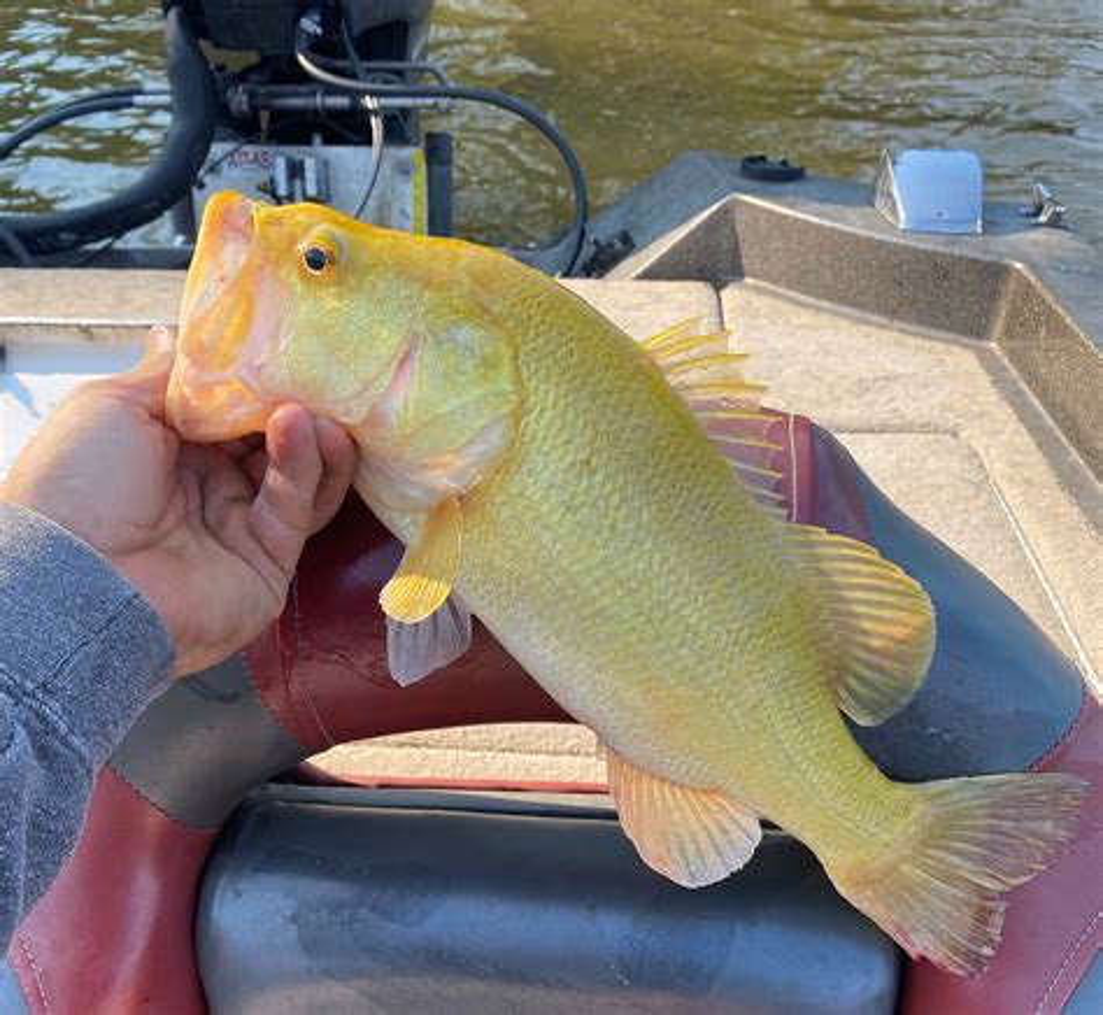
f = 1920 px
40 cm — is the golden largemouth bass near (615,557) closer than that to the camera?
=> No.
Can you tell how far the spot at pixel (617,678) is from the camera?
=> Around 66.3 cm.
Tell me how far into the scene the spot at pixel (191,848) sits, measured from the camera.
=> Around 76.4 cm.
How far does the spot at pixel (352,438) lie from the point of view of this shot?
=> Around 66.5 cm.
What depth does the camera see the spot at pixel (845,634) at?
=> Around 68.3 cm.
